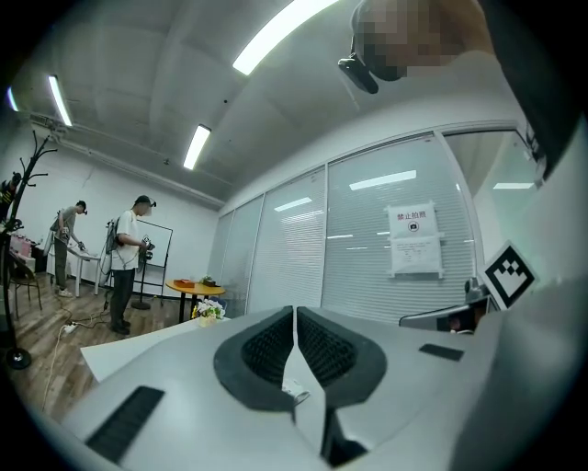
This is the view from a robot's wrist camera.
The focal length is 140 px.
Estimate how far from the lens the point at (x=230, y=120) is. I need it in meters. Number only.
2.09
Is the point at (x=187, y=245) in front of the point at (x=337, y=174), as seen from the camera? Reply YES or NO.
NO
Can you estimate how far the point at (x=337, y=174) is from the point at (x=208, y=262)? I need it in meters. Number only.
3.97
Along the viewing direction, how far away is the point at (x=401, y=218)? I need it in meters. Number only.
0.81
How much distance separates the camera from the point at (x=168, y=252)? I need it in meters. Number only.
2.88
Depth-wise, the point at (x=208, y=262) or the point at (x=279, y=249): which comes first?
point at (x=279, y=249)
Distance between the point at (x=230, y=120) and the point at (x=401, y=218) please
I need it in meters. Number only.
3.19
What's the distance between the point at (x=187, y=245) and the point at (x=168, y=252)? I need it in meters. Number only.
0.55
